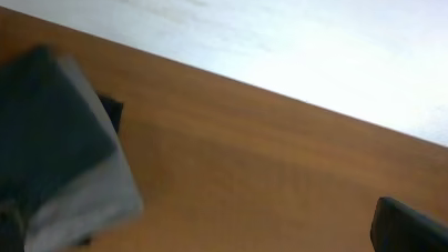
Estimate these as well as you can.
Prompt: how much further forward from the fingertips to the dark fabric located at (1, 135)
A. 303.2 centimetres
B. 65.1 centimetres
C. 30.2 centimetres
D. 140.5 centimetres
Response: C

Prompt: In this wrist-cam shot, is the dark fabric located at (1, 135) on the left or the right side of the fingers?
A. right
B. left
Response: B

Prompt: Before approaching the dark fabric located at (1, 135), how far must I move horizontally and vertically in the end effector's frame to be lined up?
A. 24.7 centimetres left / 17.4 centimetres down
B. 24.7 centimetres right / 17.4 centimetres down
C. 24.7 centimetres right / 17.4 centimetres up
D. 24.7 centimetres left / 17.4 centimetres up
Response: A

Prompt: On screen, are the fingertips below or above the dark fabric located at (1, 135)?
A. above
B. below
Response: B

